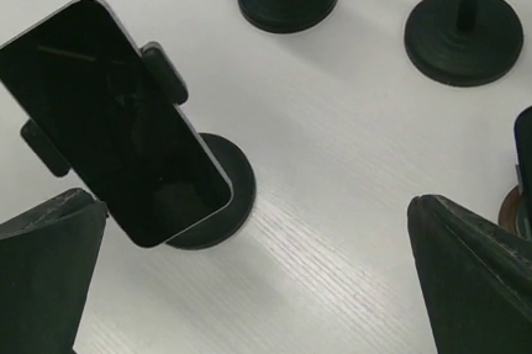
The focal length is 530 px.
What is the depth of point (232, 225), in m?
0.47
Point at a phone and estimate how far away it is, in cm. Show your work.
Pixel: (73, 72)
Endpoints: (39, 23), (186, 229)
Span in the image = sqrt((186 - 39)^2 + (229 - 23)^2) = 253 px
Physical span ≈ 14.4 cm
Distance = focal length * physical span / span in the image = 530 * 14.4 / 253 = 30.2 cm
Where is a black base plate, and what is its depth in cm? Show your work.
Pixel: (465, 59)
Endpoints: (405, 30), (521, 45)
Span in the image = sqrt((521 - 405)^2 + (45 - 30)^2) = 117 px
Physical span ≈ 10.9 cm
Distance = focal length * physical span / span in the image = 530 * 10.9 / 117 = 49.4 cm
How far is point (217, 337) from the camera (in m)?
0.45
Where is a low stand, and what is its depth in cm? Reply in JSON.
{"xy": [462, 25], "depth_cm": 50.8}
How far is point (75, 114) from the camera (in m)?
0.29
